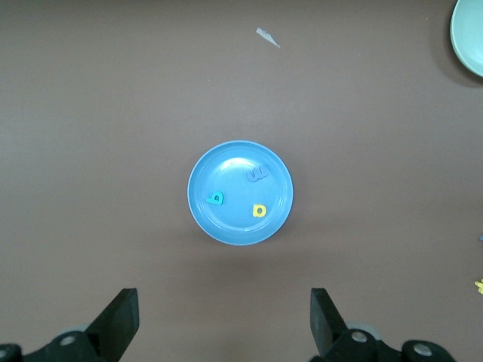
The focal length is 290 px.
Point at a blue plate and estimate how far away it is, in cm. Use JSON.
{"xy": [240, 188], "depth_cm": 56.7}
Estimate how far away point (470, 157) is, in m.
0.553
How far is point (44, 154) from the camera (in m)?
0.579
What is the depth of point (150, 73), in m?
0.560
